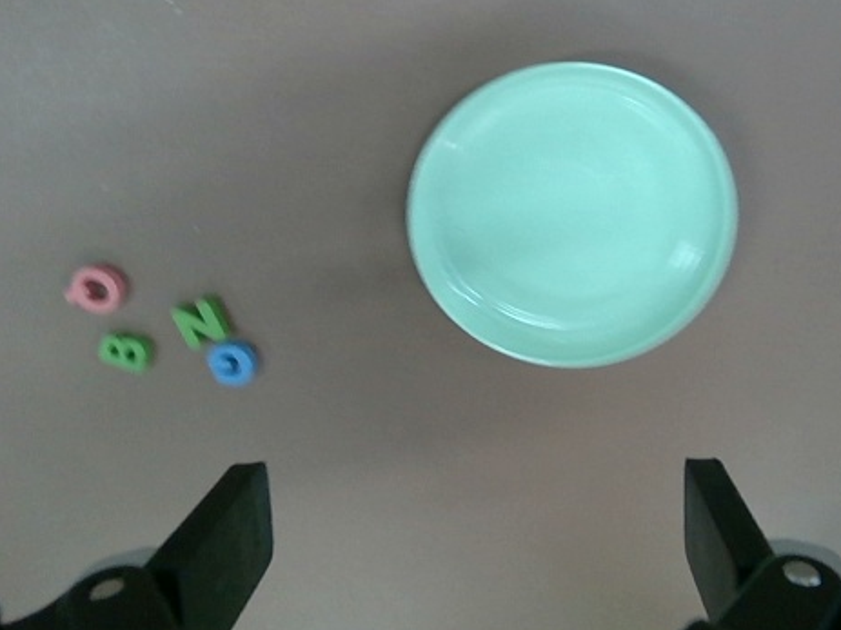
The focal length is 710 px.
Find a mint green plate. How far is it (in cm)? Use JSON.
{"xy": [574, 200], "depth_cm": 44.9}
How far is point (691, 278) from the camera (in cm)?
45.1
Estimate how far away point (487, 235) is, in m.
0.458
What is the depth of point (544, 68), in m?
0.400
